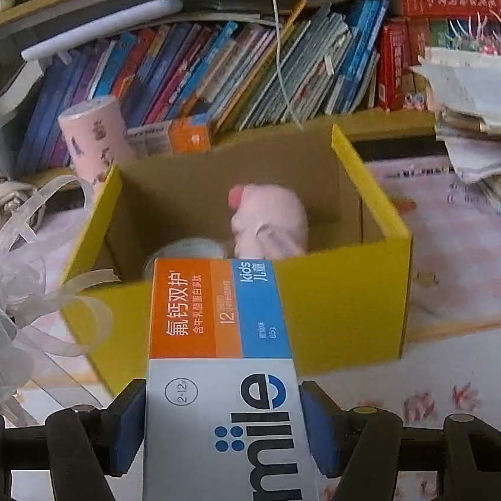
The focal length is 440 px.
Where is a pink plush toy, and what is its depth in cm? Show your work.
Pixel: (270, 222)
Edges: (231, 222), (307, 222)
Apparent size = 307 − 231 = 76 px
Actual size ≈ 7.1 cm
Distance = focal length × actual size ÷ apparent size = 440 × 7.1 ÷ 76 = 41.1 cm
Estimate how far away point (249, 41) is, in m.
0.587
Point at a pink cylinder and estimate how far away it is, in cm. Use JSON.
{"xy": [93, 127], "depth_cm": 51.7}
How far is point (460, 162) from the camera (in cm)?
44.9
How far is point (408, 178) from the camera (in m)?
0.544
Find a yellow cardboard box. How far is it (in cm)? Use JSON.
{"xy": [343, 295], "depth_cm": 28.8}
